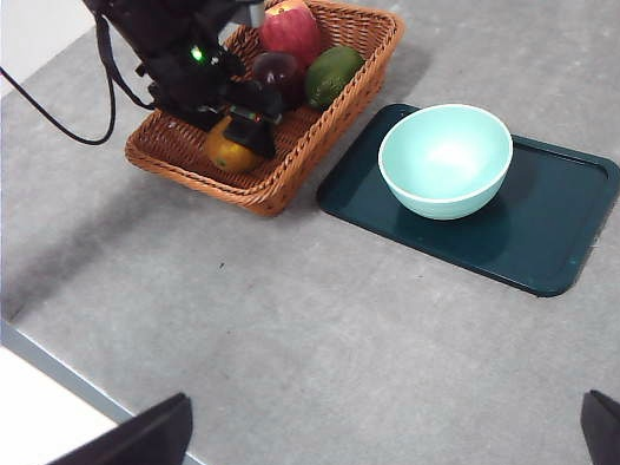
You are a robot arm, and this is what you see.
[request] I'd like to know the width of the bowl at pixel (443, 159). Give it in inches. Roughly is fine. Spell it out.
[reply] Five inches.
[request] What is the longest measurement of the fruit at pixel (328, 76) in inches? Roughly is fine. Spell it out.
[reply] Three inches.
